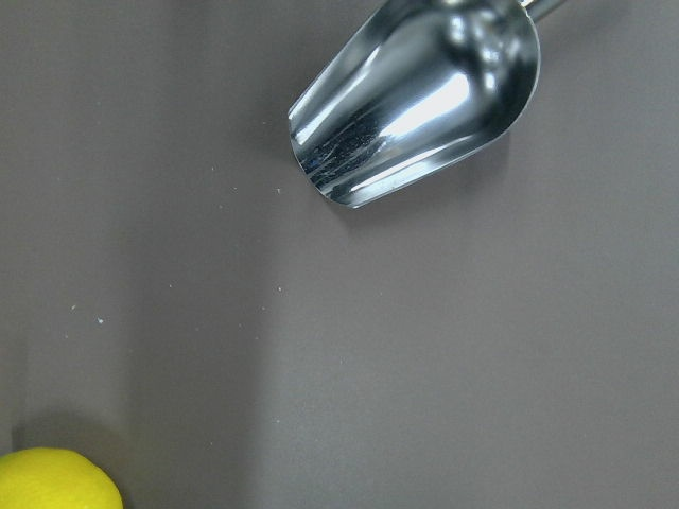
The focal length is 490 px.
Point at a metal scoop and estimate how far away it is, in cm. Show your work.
Pixel: (435, 76)
Edges: (364, 24), (490, 140)
Span in pixels = √((490 - 364)² + (140 - 24)²) = 171 px
True span ≈ 9.7 cm
Distance from the camera = focal length × true span / span in pixels = 490 × 9.7 / 171 = 27.8 cm
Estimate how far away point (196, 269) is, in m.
0.316
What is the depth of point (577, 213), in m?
0.309
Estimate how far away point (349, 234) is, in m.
0.313
